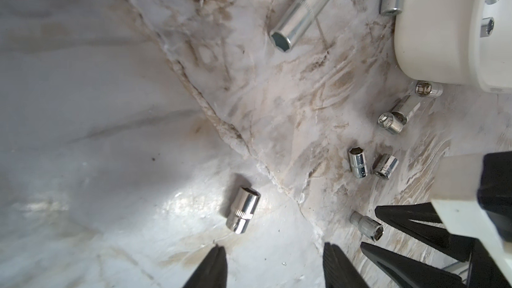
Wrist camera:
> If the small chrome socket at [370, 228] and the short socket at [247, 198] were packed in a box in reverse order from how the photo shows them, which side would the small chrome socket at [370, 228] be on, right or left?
left
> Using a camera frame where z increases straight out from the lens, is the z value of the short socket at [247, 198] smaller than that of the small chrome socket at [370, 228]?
yes
